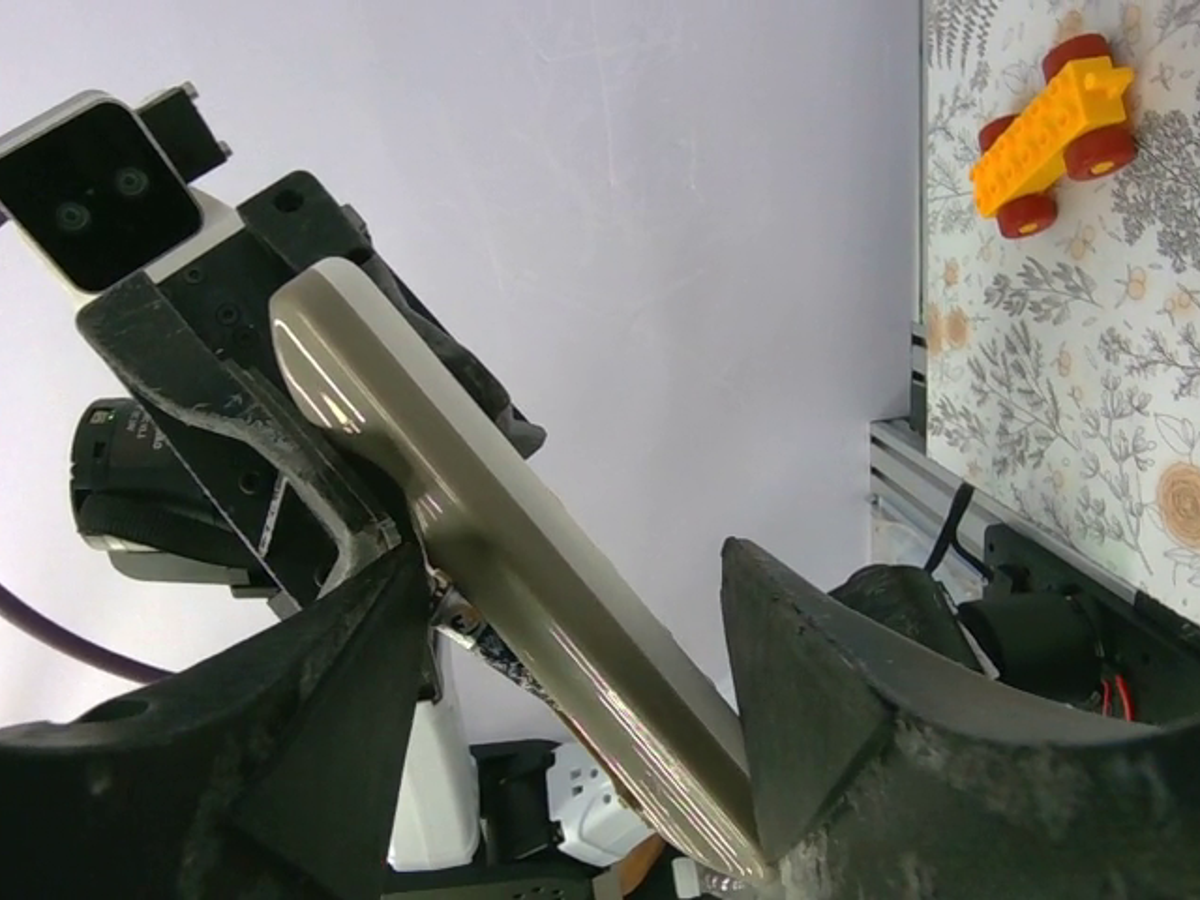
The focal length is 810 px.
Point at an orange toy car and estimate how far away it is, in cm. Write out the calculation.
Location: (1071, 135)
Edge pixels: (975, 201), (1131, 72)
Size in the image = sqrt((1131 - 975)^2 + (201 - 72)^2) = 202 px
Physical size ≈ 9.8 cm
Depth = focal length * physical size / size in the image = 810 * 9.8 / 202 = 39.3 cm
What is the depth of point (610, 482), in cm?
73.3
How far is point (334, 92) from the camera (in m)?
0.622
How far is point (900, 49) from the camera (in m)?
0.636
